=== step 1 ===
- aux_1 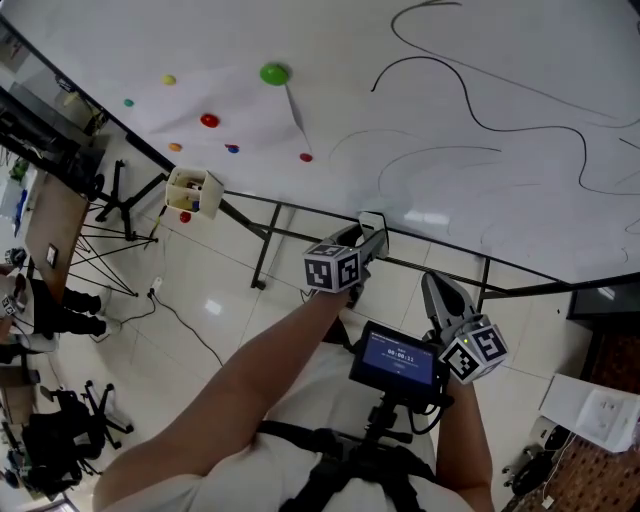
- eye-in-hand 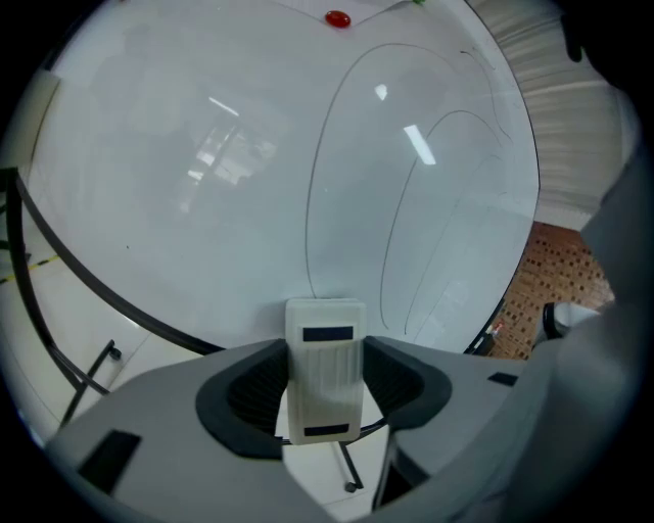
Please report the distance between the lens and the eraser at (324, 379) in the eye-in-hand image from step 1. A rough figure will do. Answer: About 9 cm
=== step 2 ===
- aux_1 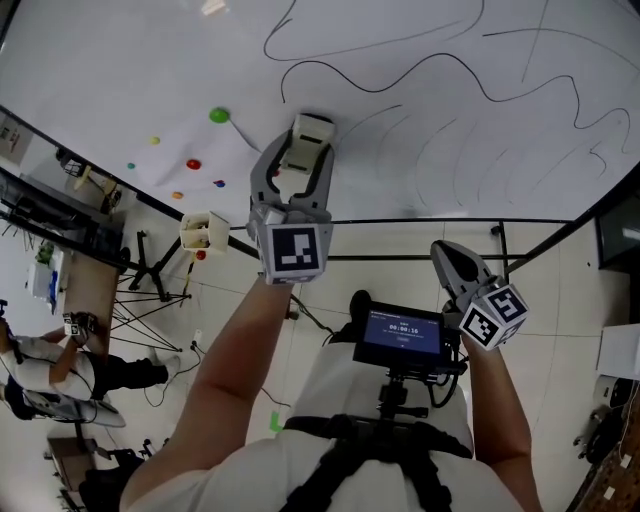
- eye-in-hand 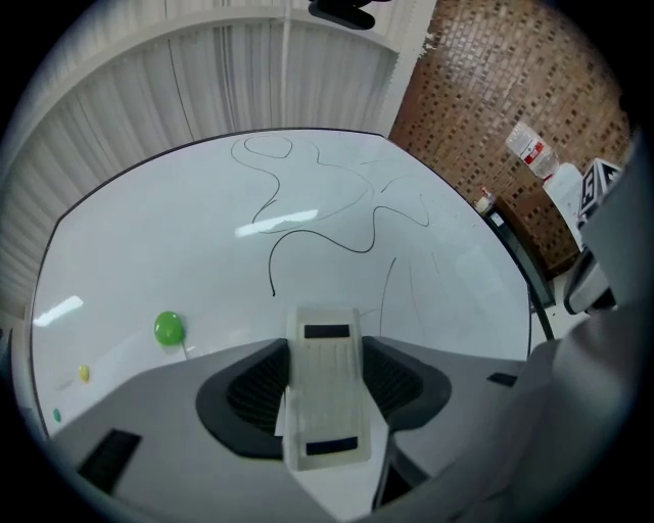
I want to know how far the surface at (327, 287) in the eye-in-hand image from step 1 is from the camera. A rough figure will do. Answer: About 12 cm
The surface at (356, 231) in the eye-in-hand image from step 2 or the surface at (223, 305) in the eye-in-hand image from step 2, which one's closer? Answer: The surface at (223, 305) in the eye-in-hand image from step 2
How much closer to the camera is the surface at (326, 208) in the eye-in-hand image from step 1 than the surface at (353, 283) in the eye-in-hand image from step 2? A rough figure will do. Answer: 7 cm
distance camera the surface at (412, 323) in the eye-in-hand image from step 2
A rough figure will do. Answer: About 15 cm
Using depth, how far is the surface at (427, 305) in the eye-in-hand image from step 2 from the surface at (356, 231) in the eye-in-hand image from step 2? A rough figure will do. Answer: About 13 cm
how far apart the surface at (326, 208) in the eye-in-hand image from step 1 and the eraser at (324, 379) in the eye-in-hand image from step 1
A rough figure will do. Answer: About 11 cm
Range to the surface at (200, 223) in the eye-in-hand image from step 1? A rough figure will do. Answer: About 8 cm
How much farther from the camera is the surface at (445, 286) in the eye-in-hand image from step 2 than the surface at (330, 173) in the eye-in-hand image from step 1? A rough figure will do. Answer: 10 cm
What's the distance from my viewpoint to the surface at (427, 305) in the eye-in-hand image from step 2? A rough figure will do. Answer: About 17 cm
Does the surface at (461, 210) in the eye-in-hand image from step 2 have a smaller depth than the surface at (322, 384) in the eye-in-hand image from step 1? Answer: No
